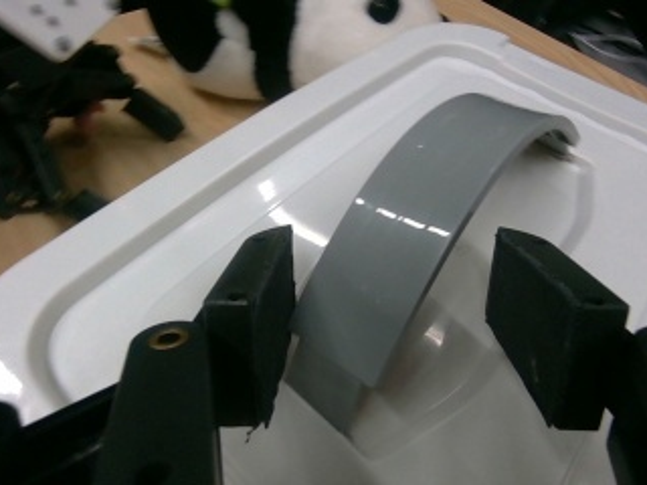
[request] Which is nearer to the camera, would you say: point (304, 162) or point (223, 318)?
[reply] The nearer one is point (223, 318).
[request] Is point (294, 55) further away from the camera than point (47, 199)?
[reply] Yep
[request] Of the two, point (215, 322) and point (199, 98), which is closest to the camera?
[reply] Point (215, 322) is nearer the lens.
[request] If I drew a straight line from point (5, 25) to point (199, 98), how long would it be?
[reply] Close to 17.3 cm.
[request] In this image, is point (5, 25) over 10 cm away from the camera?
[reply] Yep
[request] Now find how far point (294, 55) is from point (47, 199).
[reply] Close to 18.0 cm.
